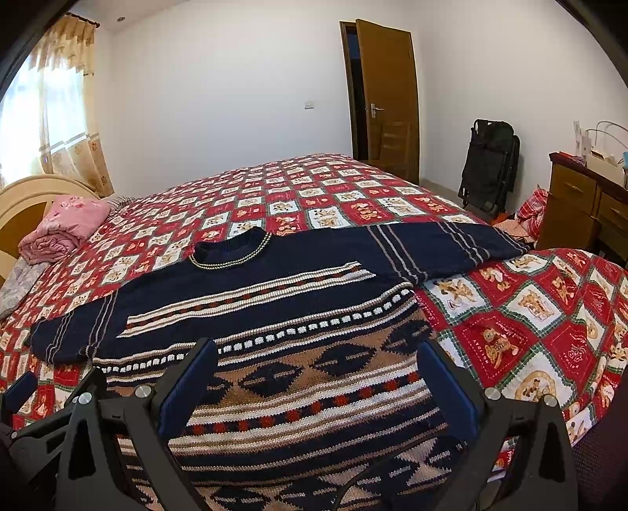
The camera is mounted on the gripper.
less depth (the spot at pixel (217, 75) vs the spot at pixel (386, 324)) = spot at pixel (386, 324)
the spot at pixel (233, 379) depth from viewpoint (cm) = 22.6
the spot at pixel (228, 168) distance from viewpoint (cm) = 208.1
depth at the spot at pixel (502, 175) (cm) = 134.7
